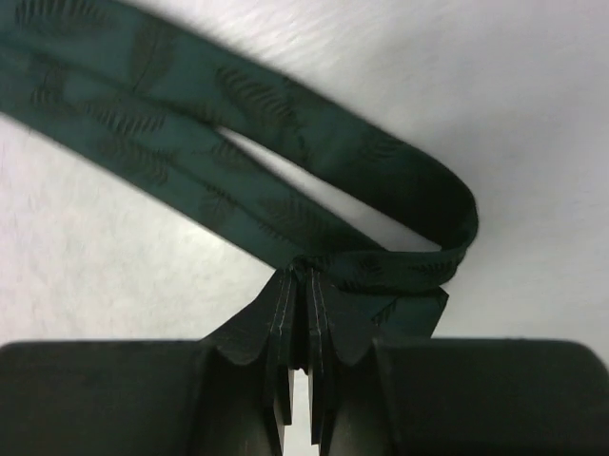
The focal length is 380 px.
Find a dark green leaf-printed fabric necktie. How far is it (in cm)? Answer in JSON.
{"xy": [127, 89], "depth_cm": 15.7}
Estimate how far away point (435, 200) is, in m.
0.16
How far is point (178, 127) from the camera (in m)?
0.16
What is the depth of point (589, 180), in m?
0.16
